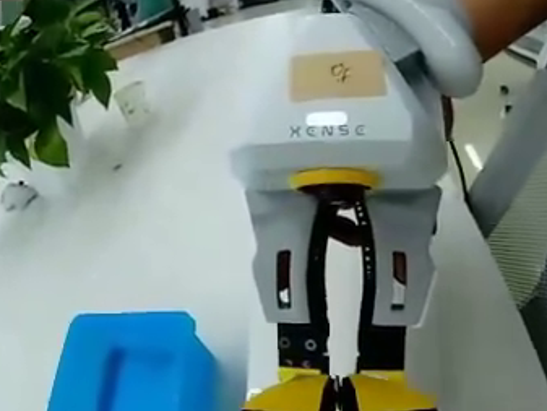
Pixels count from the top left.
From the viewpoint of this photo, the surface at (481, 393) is 171 millimetres away.
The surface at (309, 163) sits 88 millimetres from the camera.
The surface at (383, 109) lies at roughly 80 millimetres from the camera.
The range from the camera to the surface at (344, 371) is 216 millimetres.
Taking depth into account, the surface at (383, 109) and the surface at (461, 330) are 206 millimetres apart.
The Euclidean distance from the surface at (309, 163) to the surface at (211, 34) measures 1464 millimetres.
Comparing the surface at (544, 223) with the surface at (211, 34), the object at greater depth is the surface at (211, 34).
